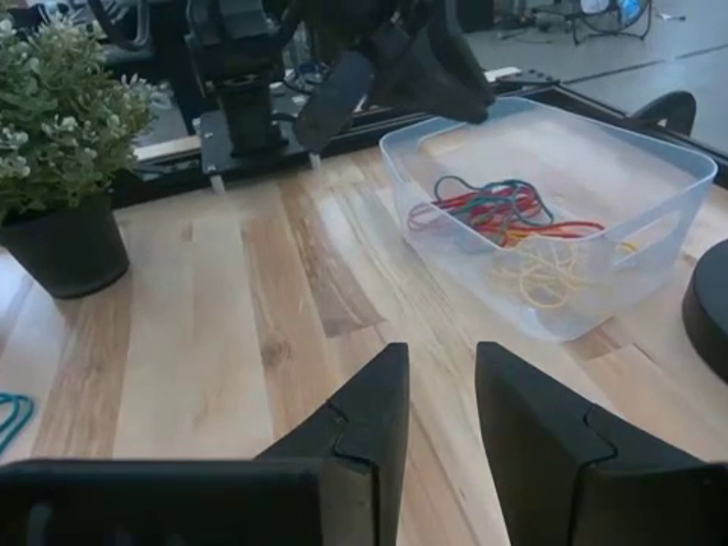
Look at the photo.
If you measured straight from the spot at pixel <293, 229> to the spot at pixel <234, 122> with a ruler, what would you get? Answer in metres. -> About 0.158 m
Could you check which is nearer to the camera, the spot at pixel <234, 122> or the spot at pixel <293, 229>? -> The spot at pixel <293, 229>
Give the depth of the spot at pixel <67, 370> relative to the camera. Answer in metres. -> About 0.340 m
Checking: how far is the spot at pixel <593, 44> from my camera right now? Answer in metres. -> About 3.732 m
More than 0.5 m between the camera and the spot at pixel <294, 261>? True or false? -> False
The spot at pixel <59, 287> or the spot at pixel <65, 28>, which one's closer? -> The spot at pixel <65, 28>
